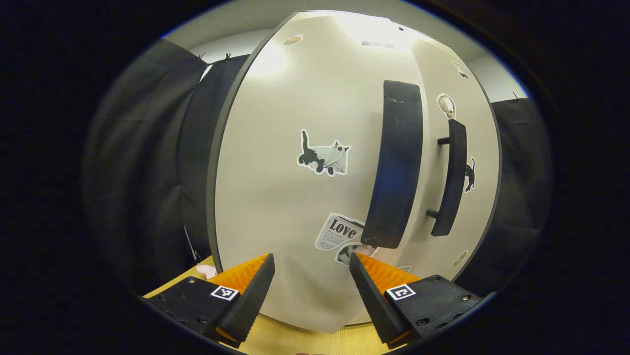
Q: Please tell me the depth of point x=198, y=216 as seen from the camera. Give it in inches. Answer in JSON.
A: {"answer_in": 26.7}
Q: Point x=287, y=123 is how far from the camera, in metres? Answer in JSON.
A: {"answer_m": 0.165}
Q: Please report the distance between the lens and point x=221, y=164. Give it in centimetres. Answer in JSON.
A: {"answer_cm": 17.4}
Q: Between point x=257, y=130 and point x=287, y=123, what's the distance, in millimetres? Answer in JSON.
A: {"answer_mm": 37}
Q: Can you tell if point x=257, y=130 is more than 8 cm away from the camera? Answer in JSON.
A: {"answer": true}
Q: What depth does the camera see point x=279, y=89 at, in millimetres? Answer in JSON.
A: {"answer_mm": 163}
